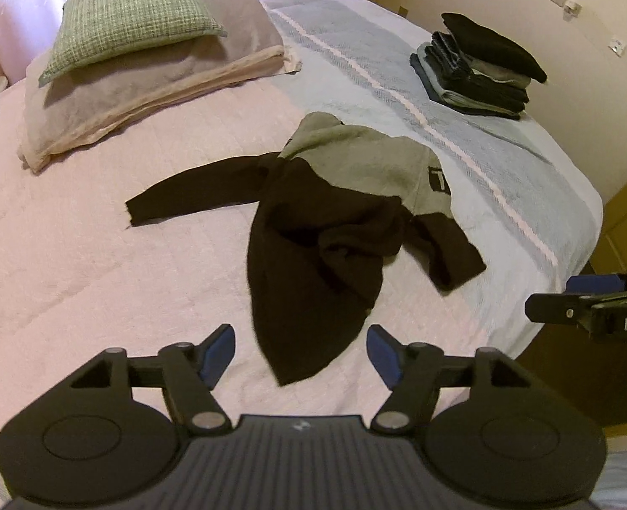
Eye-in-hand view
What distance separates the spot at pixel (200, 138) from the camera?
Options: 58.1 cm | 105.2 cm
58.1 cm
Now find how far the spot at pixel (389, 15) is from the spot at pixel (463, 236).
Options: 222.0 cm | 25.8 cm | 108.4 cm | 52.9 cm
108.4 cm
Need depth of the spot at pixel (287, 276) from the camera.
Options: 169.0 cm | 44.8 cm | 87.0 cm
44.8 cm
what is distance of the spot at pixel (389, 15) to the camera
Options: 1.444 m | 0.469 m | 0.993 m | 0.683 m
0.993 m
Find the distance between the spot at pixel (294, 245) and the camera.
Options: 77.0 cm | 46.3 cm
46.3 cm
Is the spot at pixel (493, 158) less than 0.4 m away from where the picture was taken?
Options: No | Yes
No
